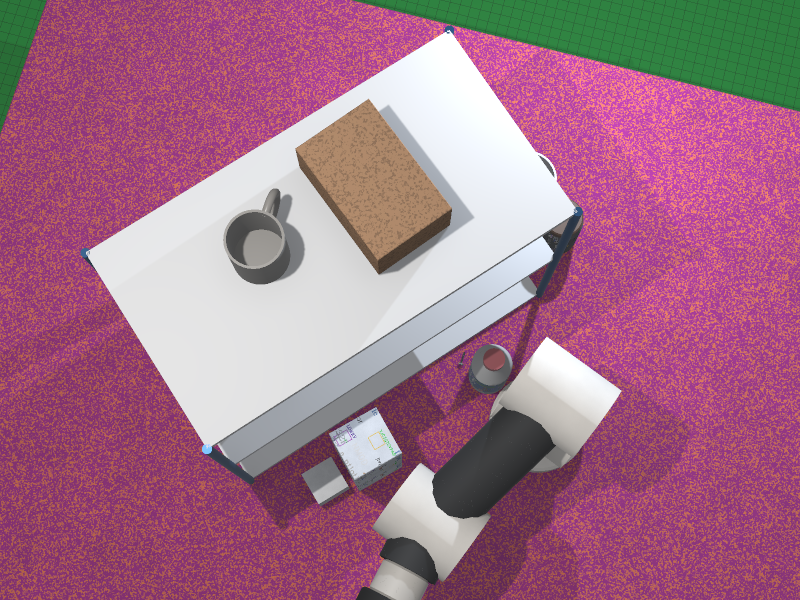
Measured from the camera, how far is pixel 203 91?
203.8 centimetres

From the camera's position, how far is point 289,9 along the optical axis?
6.782 ft

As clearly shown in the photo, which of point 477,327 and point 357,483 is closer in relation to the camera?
point 357,483

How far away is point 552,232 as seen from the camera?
1883 millimetres

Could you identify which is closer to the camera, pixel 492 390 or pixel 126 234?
pixel 126 234

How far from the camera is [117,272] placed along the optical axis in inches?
59.93

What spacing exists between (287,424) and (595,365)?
1.646 ft

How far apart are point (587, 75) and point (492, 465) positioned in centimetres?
69.1

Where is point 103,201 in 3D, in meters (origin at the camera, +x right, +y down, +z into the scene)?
(-0.449, -0.149, 2.001)

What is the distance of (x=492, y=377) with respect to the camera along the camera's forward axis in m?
1.83

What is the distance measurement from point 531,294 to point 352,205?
559 millimetres

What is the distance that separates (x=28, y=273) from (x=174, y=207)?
1.744 feet

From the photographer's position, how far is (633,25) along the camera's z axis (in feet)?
8.88

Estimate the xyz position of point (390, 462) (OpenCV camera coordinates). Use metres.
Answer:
(-0.013, 0.215, 1.752)

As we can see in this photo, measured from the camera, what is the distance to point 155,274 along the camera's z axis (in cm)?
152.2

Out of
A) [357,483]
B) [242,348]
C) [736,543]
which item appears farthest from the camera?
[736,543]

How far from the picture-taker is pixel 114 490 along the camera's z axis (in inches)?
75.13

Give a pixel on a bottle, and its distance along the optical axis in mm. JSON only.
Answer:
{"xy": [490, 369], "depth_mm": 1808}
